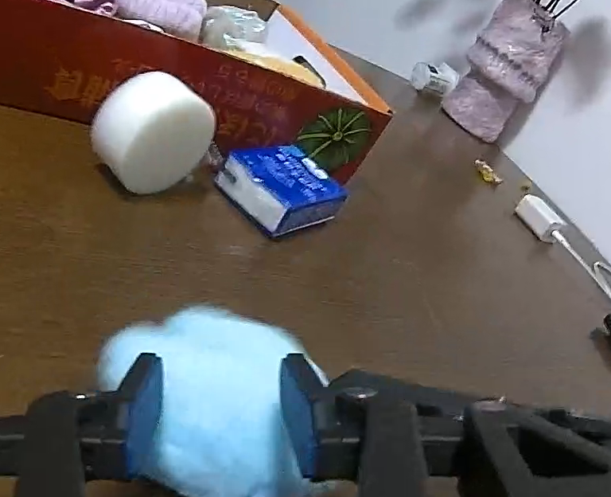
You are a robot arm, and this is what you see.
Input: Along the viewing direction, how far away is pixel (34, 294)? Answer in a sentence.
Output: Pixel (34, 294) lies at roughly 21.5 centimeters from the camera.
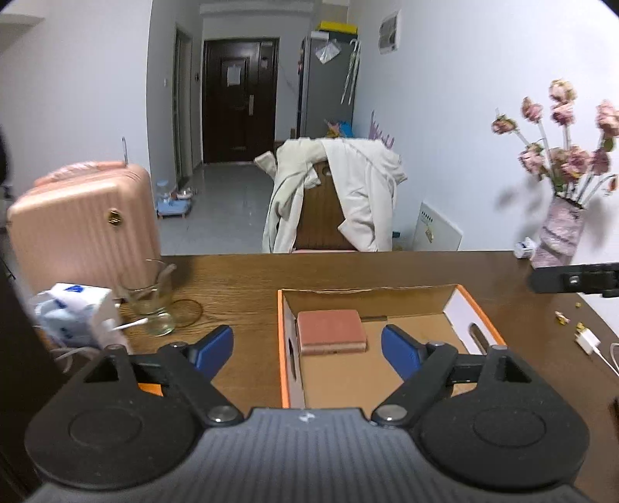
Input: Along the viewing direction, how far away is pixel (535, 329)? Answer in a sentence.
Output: Pixel (535, 329) lies at roughly 47.3 centimeters from the camera.
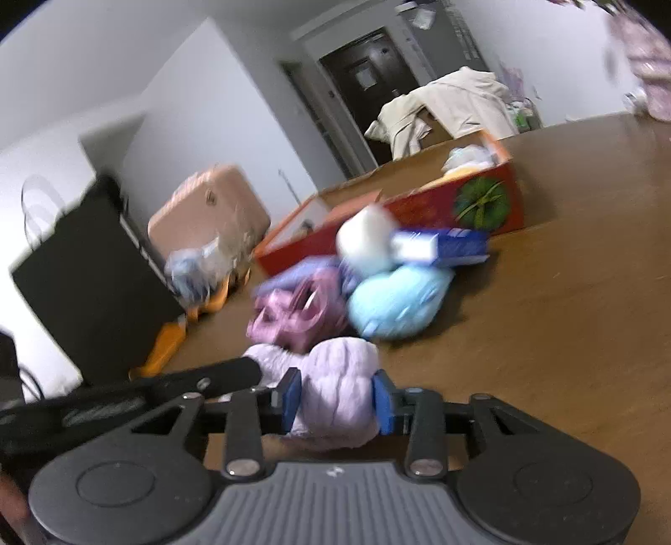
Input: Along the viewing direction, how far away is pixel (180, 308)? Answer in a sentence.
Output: Pixel (180, 308) lies at roughly 58.1 centimeters from the camera.
